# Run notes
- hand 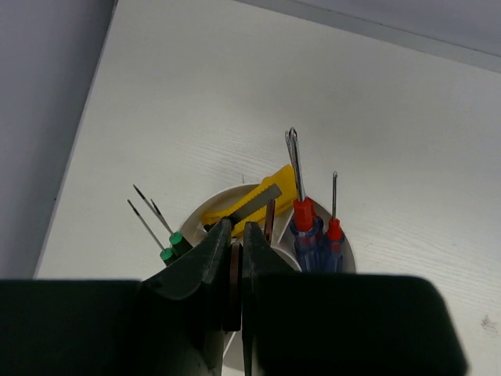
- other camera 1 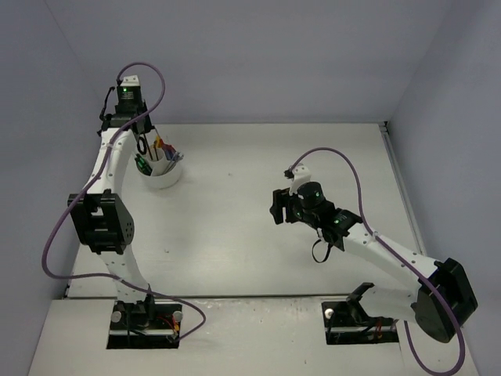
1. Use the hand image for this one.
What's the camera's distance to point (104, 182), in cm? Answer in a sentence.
The image puts point (104, 182) at a depth of 33.6 cm.
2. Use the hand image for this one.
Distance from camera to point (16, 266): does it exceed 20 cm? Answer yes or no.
yes
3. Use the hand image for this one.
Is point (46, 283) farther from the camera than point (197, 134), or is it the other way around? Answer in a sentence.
Measured from the camera, the farther of point (46, 283) and point (197, 134) is point (197, 134).
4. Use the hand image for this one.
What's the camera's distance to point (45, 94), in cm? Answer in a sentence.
From the lens, point (45, 94) is about 33.0 cm away.
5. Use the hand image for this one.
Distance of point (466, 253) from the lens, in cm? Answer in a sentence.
From the lens, point (466, 253) is about 31.5 cm away.
